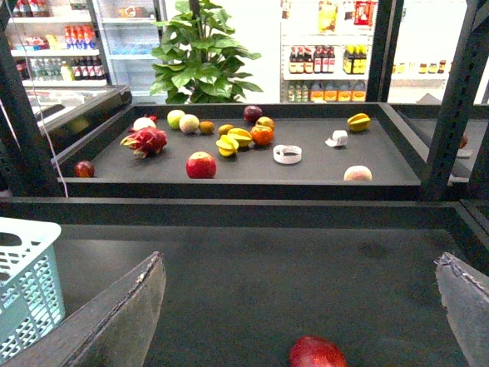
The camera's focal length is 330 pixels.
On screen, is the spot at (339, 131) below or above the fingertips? Above
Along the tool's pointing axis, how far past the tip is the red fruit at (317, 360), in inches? About 8 in
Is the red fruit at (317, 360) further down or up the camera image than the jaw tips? Down
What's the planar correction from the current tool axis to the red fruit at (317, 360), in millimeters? Right 65 mm / down 386 mm
